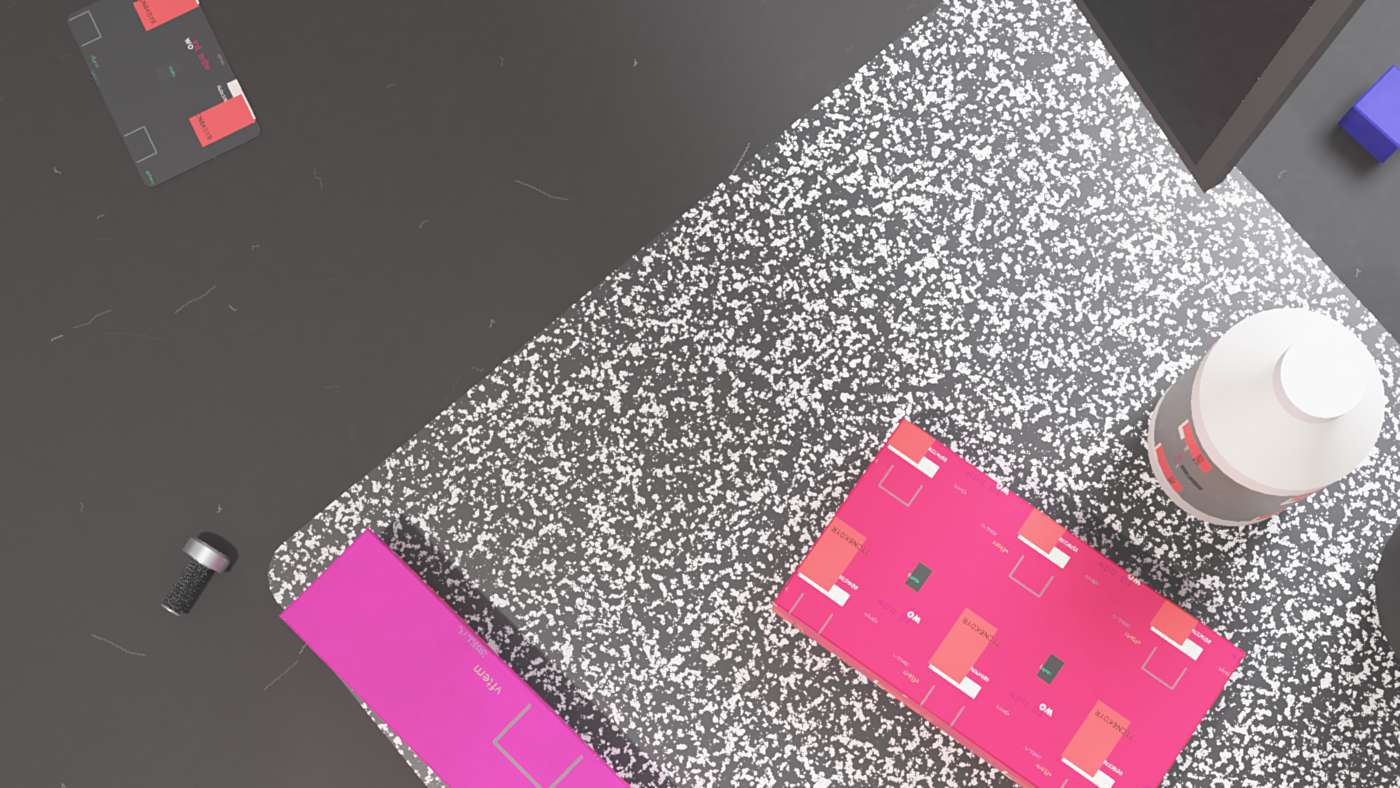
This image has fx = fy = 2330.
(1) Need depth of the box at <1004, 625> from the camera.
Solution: 91.4 centimetres
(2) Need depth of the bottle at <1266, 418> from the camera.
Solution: 83.4 centimetres
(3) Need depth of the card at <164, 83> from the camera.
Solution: 99.5 centimetres
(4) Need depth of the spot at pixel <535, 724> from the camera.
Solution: 90.7 centimetres
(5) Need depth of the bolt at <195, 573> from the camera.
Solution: 94.5 centimetres
